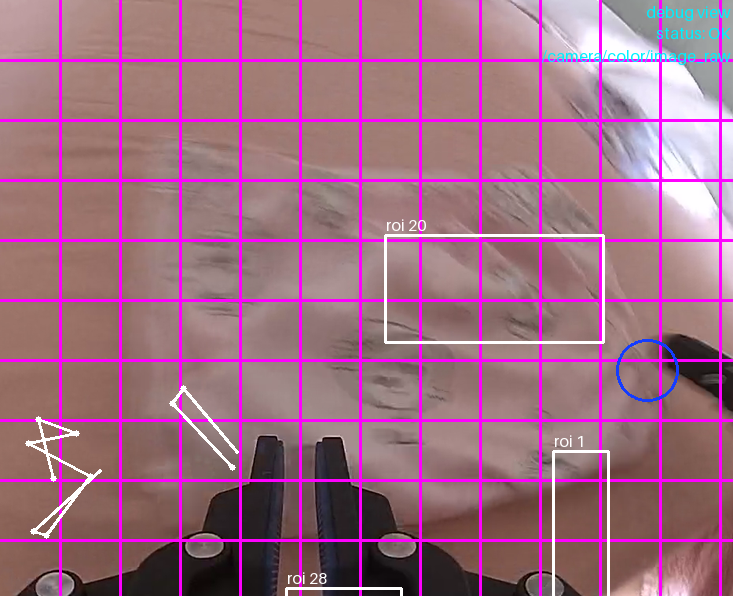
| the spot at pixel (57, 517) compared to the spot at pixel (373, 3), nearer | The spot at pixel (57, 517). |
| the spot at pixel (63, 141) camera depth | 0.210 m. |
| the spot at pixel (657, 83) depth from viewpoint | 0.744 m. |
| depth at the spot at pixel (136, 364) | 0.161 m. |
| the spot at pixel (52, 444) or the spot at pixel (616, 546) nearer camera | The spot at pixel (52, 444). |
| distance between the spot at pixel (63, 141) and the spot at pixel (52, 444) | 0.164 m. |
